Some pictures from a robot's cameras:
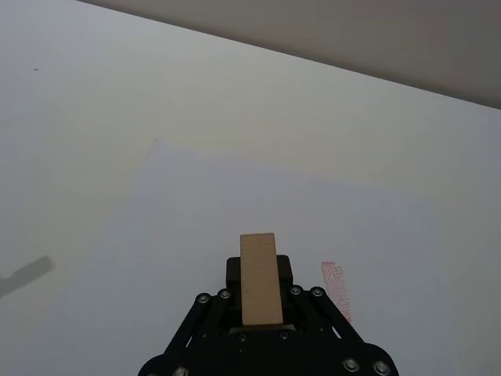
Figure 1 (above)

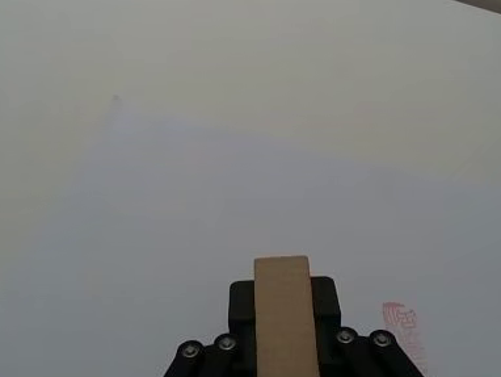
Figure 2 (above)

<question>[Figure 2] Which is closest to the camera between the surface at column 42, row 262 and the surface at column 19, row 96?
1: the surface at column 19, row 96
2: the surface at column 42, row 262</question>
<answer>2</answer>
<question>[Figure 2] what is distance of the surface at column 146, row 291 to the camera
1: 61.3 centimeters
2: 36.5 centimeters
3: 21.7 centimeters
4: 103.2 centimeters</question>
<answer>3</answer>
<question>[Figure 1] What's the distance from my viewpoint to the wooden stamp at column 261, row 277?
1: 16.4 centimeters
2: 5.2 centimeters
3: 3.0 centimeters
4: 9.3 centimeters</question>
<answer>1</answer>
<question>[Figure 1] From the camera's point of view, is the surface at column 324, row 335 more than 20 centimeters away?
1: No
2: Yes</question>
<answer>1</answer>
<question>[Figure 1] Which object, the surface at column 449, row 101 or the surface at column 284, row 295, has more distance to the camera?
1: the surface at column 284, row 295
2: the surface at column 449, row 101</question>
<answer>2</answer>
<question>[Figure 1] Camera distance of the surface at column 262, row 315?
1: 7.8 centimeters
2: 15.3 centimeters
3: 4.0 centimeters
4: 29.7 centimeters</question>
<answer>2</answer>
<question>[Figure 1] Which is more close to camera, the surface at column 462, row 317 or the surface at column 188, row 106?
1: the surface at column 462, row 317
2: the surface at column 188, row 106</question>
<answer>1</answer>
